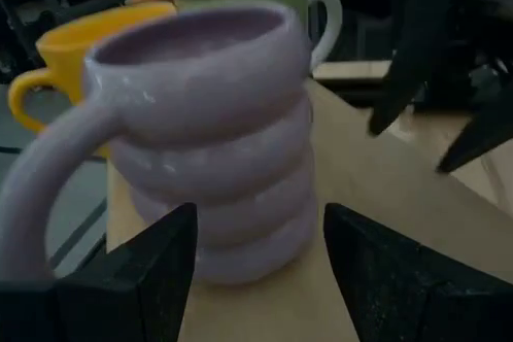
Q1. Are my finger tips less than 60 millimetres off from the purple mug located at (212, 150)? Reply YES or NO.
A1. YES.

